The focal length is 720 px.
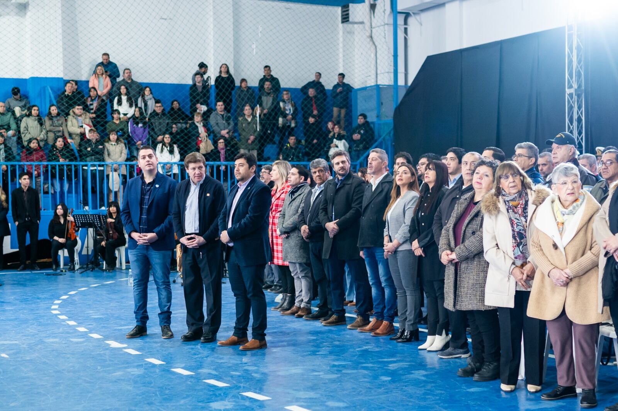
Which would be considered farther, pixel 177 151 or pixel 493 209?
pixel 177 151

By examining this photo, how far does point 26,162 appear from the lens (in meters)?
12.7

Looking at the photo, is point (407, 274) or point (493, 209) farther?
point (407, 274)

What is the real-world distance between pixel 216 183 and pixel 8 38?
1042 cm

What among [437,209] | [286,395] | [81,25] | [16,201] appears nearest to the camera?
[286,395]

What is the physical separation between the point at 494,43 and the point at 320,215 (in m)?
6.44

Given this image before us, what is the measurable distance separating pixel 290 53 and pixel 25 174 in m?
6.92

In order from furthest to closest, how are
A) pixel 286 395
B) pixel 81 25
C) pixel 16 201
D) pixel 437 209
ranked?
pixel 81 25 → pixel 16 201 → pixel 437 209 → pixel 286 395

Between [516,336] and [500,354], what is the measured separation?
27cm

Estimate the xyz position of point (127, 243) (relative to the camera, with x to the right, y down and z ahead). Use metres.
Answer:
(-3.20, 0.68, 12.70)

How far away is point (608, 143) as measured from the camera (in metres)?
10.3

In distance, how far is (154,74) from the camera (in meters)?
15.9

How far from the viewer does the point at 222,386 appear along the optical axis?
491 centimetres

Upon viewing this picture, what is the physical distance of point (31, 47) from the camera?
1478cm

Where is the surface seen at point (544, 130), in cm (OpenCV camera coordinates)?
(367, -117, 1120)

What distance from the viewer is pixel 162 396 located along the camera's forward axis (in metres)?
4.70

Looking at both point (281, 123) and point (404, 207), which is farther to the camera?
point (281, 123)

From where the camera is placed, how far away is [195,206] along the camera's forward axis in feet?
21.1

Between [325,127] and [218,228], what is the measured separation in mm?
10439

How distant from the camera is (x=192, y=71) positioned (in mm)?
16203

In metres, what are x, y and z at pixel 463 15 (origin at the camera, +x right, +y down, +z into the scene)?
(3.29, -4.06, 15.36)

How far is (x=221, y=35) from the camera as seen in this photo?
53.1 feet

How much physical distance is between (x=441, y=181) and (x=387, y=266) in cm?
103
